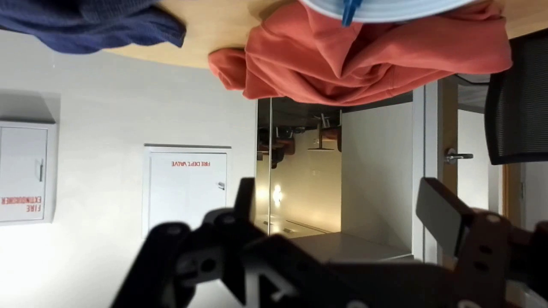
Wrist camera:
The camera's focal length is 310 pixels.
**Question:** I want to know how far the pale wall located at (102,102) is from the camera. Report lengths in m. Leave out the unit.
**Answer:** 2.53

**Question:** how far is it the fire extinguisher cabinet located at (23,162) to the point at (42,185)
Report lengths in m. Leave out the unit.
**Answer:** 0.20

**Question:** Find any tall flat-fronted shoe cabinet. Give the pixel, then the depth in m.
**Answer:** Not in frame.

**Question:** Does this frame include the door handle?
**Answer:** Yes.

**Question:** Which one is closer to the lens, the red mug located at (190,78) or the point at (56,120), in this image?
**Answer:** No red mug in this image.

